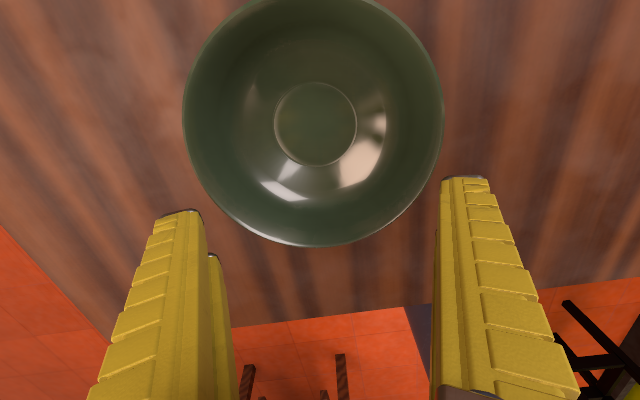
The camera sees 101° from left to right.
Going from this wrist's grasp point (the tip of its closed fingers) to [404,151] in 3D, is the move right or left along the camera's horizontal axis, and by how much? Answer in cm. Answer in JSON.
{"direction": "right", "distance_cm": 5.6}

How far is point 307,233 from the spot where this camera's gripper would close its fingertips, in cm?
4.6

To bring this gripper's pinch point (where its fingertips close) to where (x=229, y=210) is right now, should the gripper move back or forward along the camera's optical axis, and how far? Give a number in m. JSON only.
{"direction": "forward", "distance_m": 0.024}

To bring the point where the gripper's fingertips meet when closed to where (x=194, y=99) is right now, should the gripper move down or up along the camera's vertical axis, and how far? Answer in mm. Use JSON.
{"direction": "up", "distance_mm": 68}

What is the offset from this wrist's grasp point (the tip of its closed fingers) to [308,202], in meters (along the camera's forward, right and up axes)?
(0.061, -0.010, 0.012)

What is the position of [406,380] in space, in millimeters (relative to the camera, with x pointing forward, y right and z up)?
(1781, 585, -1220)

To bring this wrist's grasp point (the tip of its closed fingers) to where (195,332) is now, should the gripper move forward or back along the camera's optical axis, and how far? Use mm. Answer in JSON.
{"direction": "back", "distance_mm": 74}

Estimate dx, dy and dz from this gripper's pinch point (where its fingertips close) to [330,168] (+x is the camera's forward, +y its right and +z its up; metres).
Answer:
(0.060, 0.007, 0.039)

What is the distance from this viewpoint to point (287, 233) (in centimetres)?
18.7

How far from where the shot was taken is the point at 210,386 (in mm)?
68

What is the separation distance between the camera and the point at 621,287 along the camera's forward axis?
1.372 meters

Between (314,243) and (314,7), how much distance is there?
136mm

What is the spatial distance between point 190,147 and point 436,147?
0.458 ft

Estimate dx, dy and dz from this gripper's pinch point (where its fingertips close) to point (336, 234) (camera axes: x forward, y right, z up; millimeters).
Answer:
(41, 11, -10)

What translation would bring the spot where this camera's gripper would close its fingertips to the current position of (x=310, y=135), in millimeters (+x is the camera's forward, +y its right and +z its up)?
(49, -8, 62)

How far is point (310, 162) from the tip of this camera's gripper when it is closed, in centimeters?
7.4

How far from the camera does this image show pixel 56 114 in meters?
0.192

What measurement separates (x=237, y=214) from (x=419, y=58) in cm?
13.7

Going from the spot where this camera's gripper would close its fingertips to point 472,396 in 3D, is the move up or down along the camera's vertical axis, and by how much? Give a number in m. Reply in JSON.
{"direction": "down", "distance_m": 0.021}

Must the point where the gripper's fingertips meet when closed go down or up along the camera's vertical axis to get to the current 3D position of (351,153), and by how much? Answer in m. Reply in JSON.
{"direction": "up", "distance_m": 0.050}
